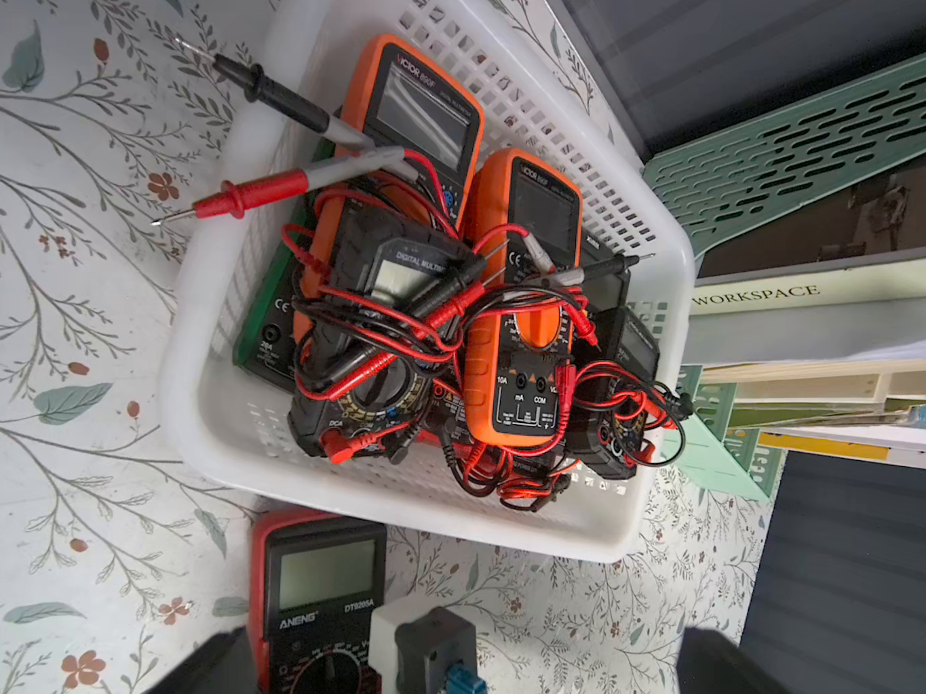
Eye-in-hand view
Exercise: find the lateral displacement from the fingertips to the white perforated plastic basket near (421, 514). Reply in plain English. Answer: In the left-right direction, the white perforated plastic basket near (421, 514) is displaced from the claw by 19 millimetres to the left.
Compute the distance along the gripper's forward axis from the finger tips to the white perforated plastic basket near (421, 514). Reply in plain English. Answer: Looking down the gripper's axis, the fingertips are behind the white perforated plastic basket near (421, 514) by 127 millimetres.
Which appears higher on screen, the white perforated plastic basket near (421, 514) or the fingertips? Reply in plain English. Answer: The white perforated plastic basket near (421, 514) is higher in the shot.
